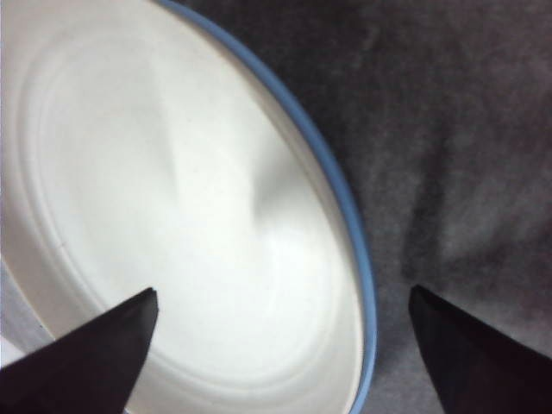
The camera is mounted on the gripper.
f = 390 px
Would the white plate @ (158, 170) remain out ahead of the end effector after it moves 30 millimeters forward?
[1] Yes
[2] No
1
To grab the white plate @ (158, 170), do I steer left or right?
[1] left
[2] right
1
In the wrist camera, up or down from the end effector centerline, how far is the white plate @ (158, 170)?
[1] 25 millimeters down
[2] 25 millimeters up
2
